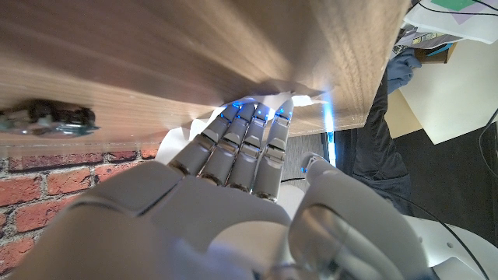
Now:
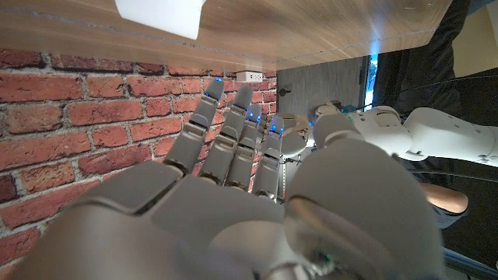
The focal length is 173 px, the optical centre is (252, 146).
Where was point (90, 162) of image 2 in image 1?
out of view
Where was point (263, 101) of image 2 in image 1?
hidden
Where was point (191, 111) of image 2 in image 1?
hidden
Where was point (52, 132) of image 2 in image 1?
out of view
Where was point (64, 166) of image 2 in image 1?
out of view
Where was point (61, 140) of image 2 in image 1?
out of view
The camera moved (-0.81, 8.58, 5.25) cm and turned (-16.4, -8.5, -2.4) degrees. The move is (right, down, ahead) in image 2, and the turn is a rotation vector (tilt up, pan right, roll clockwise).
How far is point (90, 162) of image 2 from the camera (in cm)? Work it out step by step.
In image 1: out of view, so can't triangulate
Depth by eye ≈ 51.4 cm
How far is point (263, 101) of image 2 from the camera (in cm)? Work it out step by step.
In image 1: hidden, so can't triangulate
Depth by eye ≈ 110.7 cm
